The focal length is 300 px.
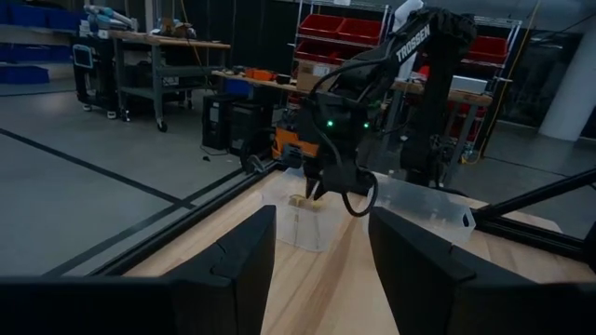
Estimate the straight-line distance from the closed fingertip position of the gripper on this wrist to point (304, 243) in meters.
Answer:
0.451

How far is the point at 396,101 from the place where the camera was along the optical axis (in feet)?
8.529

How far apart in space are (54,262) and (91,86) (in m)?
2.963

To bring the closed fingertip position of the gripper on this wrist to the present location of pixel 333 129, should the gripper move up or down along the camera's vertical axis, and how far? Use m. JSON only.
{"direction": "up", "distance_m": 0.078}

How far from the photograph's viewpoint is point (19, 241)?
5.201ft

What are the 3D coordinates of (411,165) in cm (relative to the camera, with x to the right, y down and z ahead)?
(25.6, -1.2, 69.4)

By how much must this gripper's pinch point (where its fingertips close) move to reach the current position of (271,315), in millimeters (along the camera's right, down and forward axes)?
(-47, 172, 284)

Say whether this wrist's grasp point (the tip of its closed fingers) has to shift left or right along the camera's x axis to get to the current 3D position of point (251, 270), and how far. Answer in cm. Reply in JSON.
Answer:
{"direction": "left", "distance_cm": 2.1}

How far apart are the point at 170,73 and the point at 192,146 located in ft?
3.098

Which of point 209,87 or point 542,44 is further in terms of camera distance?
point 542,44

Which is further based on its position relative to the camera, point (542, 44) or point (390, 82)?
point (542, 44)

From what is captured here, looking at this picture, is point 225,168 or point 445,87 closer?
point 445,87

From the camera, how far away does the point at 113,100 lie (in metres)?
3.590

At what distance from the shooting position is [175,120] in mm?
3887

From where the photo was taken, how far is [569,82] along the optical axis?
421.9cm

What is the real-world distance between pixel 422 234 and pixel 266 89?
3.306 m

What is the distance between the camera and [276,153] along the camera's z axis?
2.955 metres

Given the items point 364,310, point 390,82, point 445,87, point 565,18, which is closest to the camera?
point 364,310

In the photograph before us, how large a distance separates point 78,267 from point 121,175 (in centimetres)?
106.4

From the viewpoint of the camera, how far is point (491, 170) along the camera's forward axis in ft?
11.665

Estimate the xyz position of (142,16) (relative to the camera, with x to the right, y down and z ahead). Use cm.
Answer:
(-213.2, -208.1, 402.9)

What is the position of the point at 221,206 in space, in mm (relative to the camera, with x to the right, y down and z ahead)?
(-162, 74, 620)

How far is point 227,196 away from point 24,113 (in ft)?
13.210

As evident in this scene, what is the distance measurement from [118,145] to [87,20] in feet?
5.499

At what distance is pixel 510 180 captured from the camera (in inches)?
130.50

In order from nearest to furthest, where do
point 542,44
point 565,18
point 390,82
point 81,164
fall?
point 390,82, point 81,164, point 565,18, point 542,44

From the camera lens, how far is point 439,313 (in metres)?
0.064
